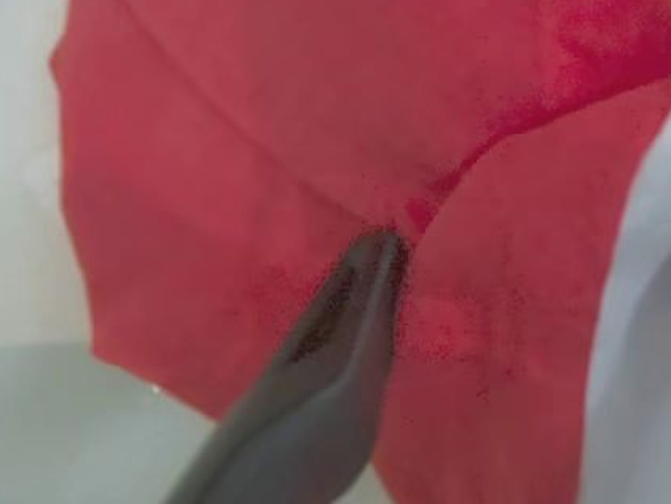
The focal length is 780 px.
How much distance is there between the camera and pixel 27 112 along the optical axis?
0.529 ft

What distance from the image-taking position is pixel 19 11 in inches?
6.21

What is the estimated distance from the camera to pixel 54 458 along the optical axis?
17.2 cm

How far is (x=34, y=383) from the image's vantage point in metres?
0.171
